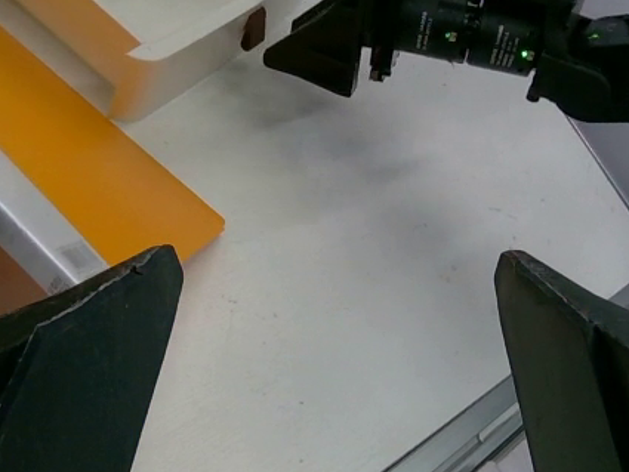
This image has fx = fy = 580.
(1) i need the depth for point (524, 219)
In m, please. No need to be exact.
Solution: 0.62
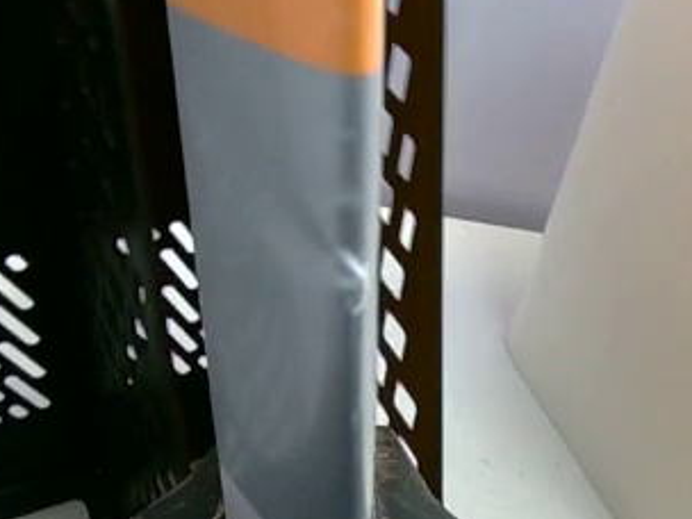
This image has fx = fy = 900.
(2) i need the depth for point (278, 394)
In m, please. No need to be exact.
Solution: 0.08
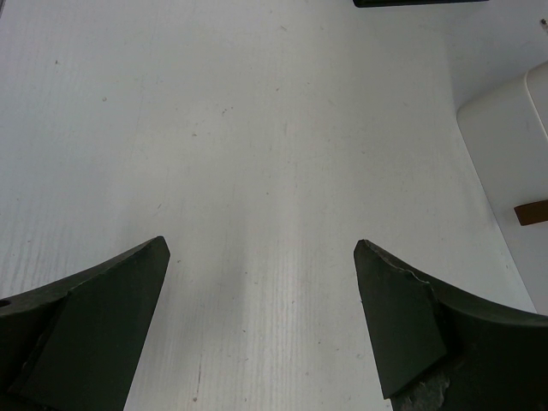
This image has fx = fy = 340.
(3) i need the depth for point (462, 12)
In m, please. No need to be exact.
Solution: 0.44
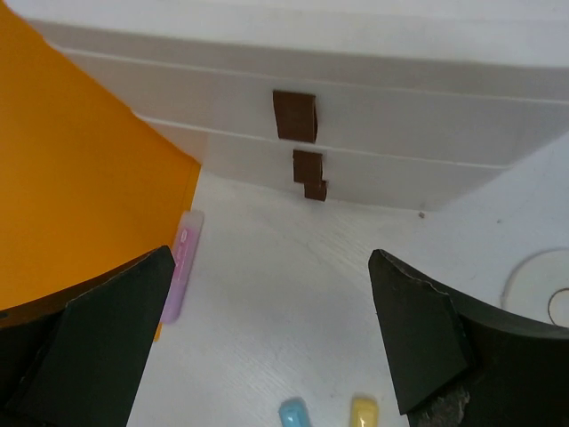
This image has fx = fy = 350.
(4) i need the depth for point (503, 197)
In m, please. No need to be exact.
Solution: 0.34
